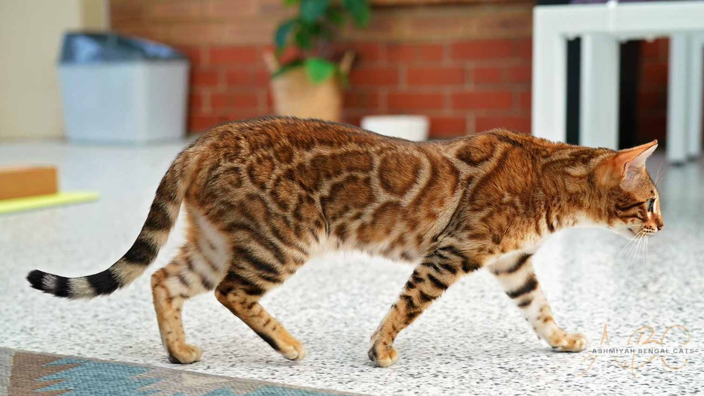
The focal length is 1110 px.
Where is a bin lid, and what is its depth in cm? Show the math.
Position in the image: (112, 49)
Endpoints: (62, 47), (184, 56)
Span in pixels = sqrt((184 - 62)**2 + (56 - 47)**2) = 122 px
Real span ~ 37.8 cm
Distance = focal length * real span / span in pixels = 1110 * 37.8 / 122 = 343.9 cm
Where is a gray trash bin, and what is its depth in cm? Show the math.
Position in the image: (122, 89)
Endpoints: (58, 72), (186, 104)
Span in pixels = sqrt((186 - 58)**2 + (104 - 72)**2) = 132 px
Real span ~ 41.2 cm
Distance = focal length * real span / span in pixels = 1110 * 41.2 / 132 = 346.5 cm
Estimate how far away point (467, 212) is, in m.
1.153
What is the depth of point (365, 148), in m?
1.192
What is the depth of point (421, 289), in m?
1.146
